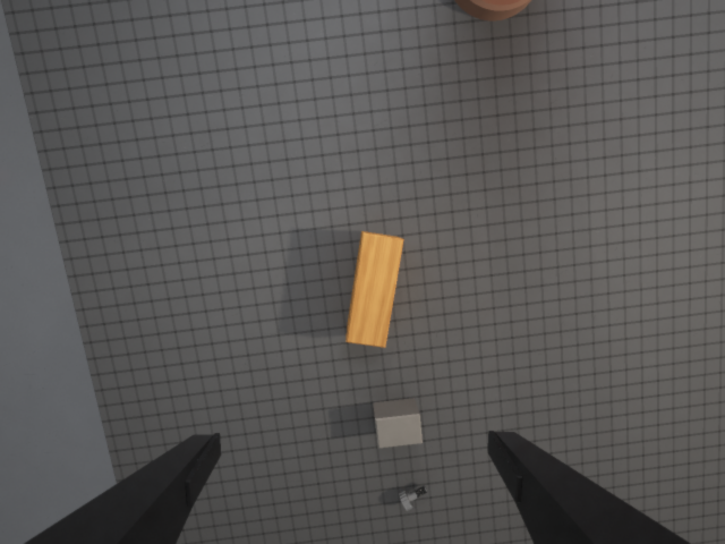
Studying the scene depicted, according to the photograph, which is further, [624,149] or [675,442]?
[675,442]

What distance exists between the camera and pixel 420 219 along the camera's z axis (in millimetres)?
368

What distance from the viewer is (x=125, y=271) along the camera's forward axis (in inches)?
14.46

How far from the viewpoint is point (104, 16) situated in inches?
13.18

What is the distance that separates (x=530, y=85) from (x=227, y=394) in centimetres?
42.7

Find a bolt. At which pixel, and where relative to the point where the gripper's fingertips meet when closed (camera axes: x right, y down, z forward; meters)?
(411,496), offset (0.055, 0.179, 0.268)

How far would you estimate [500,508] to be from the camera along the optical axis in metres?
0.42

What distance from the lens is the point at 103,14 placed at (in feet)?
1.10

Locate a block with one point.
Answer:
(374, 289)

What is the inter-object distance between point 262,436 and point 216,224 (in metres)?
0.23

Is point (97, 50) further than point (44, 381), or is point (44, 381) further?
point (44, 381)

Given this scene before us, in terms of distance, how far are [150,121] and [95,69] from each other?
0.06 metres

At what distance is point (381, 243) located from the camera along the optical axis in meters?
0.32

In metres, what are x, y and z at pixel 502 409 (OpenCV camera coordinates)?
(0.149, 0.147, 0.400)

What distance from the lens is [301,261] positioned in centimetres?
37.1

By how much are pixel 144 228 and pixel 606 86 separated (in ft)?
1.51

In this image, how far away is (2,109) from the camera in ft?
3.72

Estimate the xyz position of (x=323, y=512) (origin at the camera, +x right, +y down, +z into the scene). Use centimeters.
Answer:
(-4.3, 26.4, 41.1)

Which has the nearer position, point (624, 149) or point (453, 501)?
point (624, 149)
